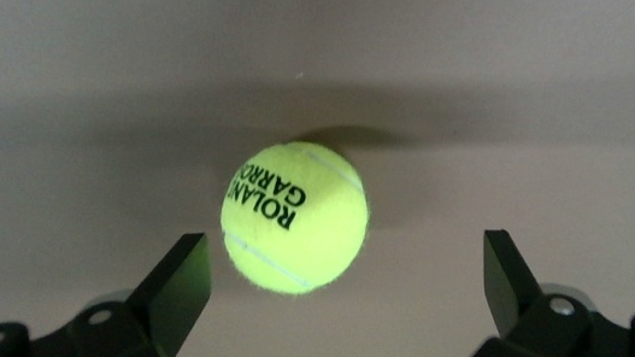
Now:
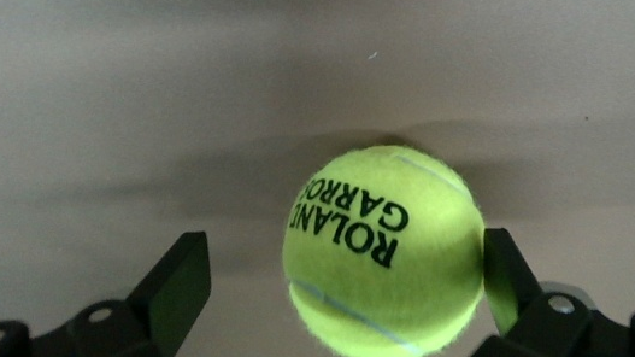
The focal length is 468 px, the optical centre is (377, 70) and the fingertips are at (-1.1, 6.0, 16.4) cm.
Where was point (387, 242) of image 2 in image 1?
[288, 213]
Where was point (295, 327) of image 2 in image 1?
[228, 264]
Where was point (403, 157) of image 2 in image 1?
[311, 153]
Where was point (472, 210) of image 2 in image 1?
[358, 196]
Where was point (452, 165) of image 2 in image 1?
[350, 160]
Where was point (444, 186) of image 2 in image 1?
[336, 177]
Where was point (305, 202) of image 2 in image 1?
[239, 180]
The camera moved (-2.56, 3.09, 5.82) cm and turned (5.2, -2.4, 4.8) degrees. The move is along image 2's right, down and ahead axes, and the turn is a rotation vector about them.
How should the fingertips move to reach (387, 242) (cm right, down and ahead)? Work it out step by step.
In image 1: (288, 213)
Lens distortion: small
Without the rotation = (288, 213) rotated by (-5.2, 2.4, -4.8) degrees = (320, 266)
Disparity in x = 320 - 387 = -67 px
Pixels from centre = 320 - 377 = -57 px
Depth = (focal length × move right - pixels from centre × move ahead) / disparity = (468 × (-2.56) - (-57) × 5.82) / (-67) = (-1198.08 - (-331.74)) / (-67) = -866.34 / (-67) = 12.9 cm
Right of the camera = (x - centre x) × depth / focal length = (387 - 377) × 12.9 / 468 = 0.3 cm
Down from the camera = (y - centre y) × depth / focal length = (242 - 70) × 12.9 / 468 = 4.7 cm
From the fingertips = (right, down, depth) - fingertips = (0.3, 4.7, 12.9) - (-1.1, 6.0, 16.4) = (1.4, -1.3, -3.5) cm
Between the fingers? maybe
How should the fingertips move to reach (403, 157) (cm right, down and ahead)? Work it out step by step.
In image 1: (311, 153)
Lens distortion: small
Without the rotation = (311, 153) rotated by (-5.2, 2.4, -4.8) degrees = (339, 202)
Disparity in x = 339 - 403 = -64 px
Pixels from centre = 339 - 377 = -38 px
Depth = (focal length × move right - pixels from centre × move ahead) / disparity = (468 × (-2.56) - (-38) × 5.82) / (-64) = (-1198.08 - (-221.16)) / (-64) = -976.92 / (-64) = 15.3 cm
Right of the camera = (x - centre x) × depth / focal length = (403 - 377) × 15.3 / 468 = 0.8 cm
Down from the camera = (y - centre y) × depth / focal length = (157 - 70) × 15.3 / 468 = 2.8 cm
From the fingertips = (right, down, depth) - fingertips = (0.8, 2.8, 15.3) - (-1.1, 6.0, 16.4) = (1.9, -3.2, -1.1) cm
Between the fingers? no
